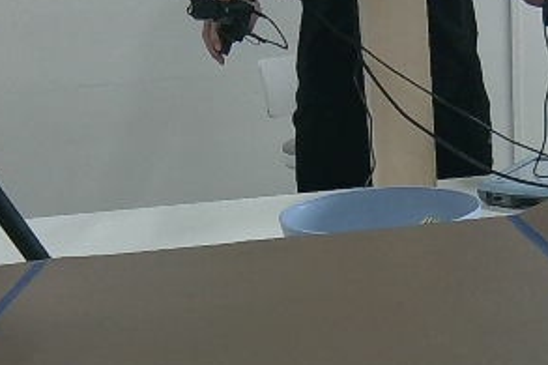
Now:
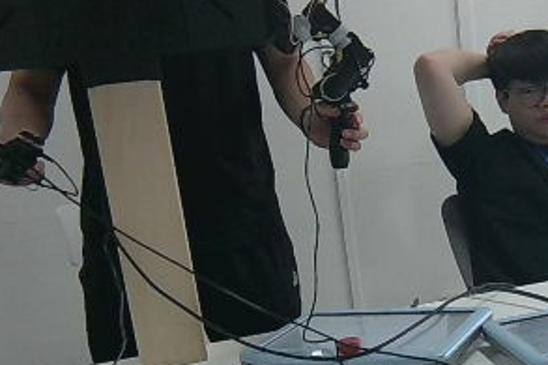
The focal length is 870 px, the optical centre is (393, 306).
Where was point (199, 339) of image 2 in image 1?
[430, 169]
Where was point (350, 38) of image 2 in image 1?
out of view
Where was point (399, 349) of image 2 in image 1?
out of view
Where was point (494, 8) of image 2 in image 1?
out of view
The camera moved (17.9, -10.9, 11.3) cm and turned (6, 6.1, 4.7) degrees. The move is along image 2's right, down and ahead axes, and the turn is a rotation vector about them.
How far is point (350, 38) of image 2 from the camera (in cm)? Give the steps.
Match in image 1: out of view, so can't triangulate
Depth by eye ≈ 125.2 cm
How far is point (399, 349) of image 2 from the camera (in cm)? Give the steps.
Match in image 1: out of view, so can't triangulate
Depth by eye ≈ 108.5 cm
